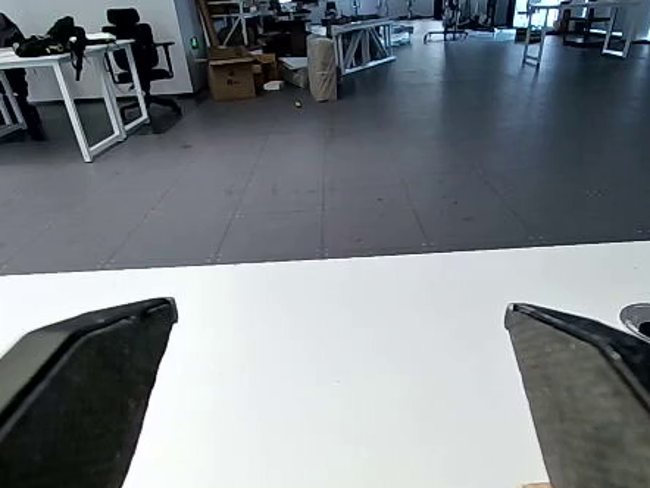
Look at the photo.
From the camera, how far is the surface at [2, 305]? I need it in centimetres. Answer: 43.4 cm.
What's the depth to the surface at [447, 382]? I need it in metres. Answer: 0.302 m.
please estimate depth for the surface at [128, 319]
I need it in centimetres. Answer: 8.0 cm.
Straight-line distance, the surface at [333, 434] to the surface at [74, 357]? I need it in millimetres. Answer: 235 mm.
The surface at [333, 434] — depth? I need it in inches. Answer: 10.7 in.
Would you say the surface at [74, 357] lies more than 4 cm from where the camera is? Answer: Yes.
